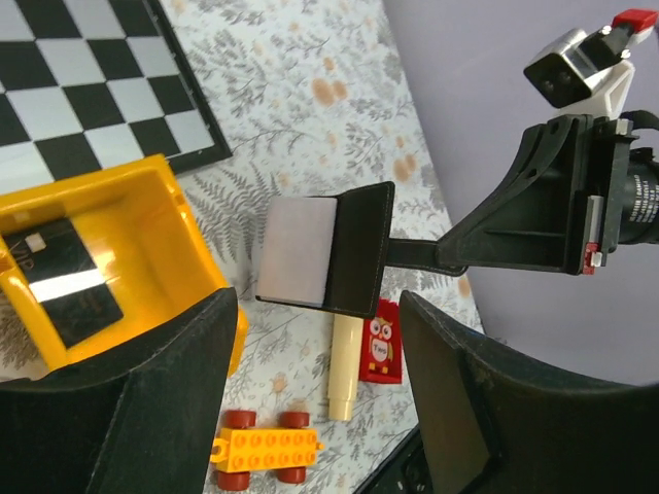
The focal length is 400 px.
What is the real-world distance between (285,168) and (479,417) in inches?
16.62

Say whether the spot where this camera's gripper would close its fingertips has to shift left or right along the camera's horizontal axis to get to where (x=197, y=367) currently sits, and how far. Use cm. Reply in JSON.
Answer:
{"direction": "left", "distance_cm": 3.0}

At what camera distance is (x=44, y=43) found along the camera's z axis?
295 mm

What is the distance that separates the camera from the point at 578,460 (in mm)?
53

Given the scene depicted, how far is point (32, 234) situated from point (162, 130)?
0.133 metres

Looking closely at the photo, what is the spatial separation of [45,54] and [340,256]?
265 millimetres

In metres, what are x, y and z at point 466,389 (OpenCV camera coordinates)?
(0.030, 0.029, 0.082)

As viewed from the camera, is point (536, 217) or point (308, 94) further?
point (308, 94)

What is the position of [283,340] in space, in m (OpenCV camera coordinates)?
(-0.040, 0.093, 0.420)

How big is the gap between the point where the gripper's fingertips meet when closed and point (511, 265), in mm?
172

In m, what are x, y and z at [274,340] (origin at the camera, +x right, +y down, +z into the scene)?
(-0.049, 0.092, 0.412)

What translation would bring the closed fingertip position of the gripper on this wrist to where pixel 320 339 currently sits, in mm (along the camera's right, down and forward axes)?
(0, 82, 306)

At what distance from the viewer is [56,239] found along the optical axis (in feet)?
0.938

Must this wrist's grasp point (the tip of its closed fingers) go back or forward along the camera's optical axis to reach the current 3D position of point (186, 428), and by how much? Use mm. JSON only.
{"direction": "back", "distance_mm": 54}

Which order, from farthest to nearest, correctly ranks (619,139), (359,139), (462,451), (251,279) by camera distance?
1. (359,139)
2. (251,279)
3. (619,139)
4. (462,451)

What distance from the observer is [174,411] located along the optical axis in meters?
0.088

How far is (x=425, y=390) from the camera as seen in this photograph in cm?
11.3

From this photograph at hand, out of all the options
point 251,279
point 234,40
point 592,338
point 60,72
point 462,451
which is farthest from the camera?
point 592,338

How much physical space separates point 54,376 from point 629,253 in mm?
750

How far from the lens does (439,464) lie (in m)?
0.101

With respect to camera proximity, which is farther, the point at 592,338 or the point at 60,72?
the point at 592,338

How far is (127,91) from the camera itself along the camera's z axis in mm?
332

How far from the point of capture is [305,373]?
431mm

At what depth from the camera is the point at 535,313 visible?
0.728 metres

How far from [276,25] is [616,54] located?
0.392 metres

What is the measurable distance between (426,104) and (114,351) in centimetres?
77.0

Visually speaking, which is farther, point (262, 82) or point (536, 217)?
point (262, 82)
